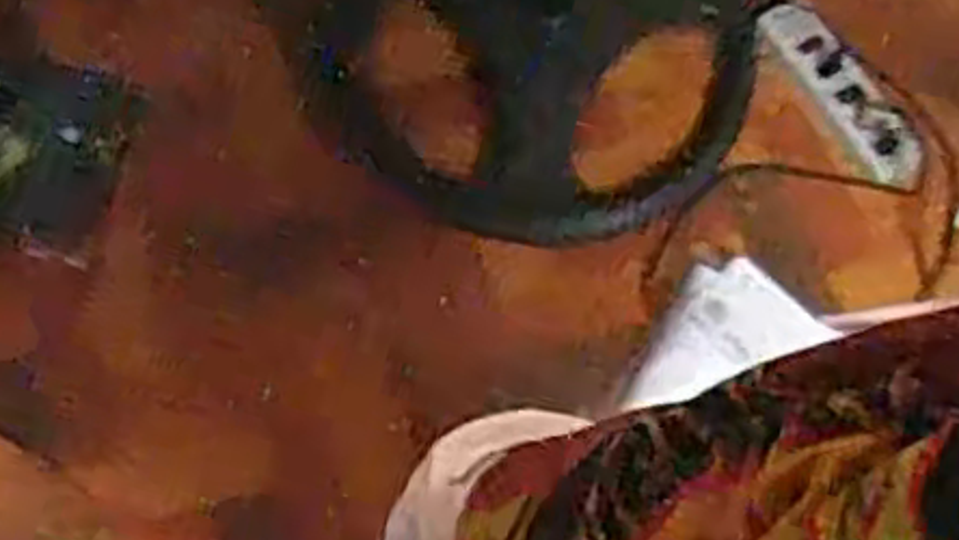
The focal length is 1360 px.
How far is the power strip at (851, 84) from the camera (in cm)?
152.6
